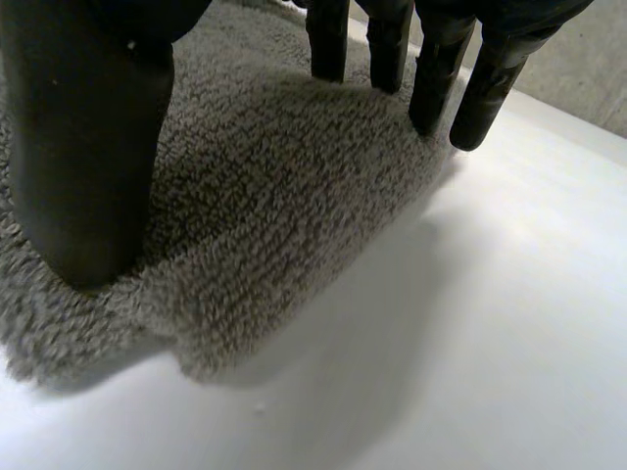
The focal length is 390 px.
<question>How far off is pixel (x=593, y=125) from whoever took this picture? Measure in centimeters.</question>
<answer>49.7</answer>
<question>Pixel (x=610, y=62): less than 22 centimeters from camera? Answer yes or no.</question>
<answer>no</answer>
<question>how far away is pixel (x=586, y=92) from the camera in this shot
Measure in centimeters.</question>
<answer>50.2</answer>
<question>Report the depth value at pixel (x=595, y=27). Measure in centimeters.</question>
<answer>47.9</answer>
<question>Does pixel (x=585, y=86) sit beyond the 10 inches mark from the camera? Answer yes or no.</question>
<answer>yes</answer>
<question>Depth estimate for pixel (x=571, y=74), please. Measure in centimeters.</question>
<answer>50.9</answer>
